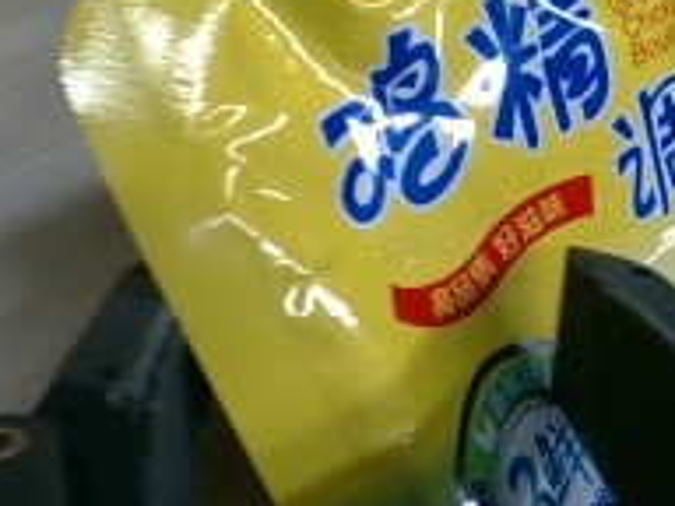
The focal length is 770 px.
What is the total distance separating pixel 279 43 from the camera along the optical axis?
84mm

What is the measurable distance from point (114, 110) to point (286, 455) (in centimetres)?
4.0

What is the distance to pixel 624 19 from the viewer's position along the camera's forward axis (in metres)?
0.11

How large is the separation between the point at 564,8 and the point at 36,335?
9.3cm

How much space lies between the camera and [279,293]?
3.20 inches

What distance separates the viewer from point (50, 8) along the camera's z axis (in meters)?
0.15

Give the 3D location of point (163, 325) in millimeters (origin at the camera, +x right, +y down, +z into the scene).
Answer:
(-18, 8, 79)

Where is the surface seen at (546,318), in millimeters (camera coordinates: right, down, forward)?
(26, 8, 98)

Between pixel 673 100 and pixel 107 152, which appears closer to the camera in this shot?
pixel 107 152

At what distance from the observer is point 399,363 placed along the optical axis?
0.280 feet

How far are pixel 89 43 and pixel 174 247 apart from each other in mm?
22

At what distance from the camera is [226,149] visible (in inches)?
3.17

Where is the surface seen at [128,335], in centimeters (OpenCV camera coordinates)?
(-2.1, 0.8, 7.7)

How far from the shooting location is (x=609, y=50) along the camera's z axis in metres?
0.11

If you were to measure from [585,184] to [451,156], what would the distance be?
22 mm

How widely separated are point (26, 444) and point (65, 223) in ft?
0.25

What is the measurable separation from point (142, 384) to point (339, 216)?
0.03 meters

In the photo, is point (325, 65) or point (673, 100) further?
point (673, 100)

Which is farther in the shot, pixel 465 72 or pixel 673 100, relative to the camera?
pixel 673 100

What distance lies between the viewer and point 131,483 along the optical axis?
6.9 cm

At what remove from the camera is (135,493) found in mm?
69
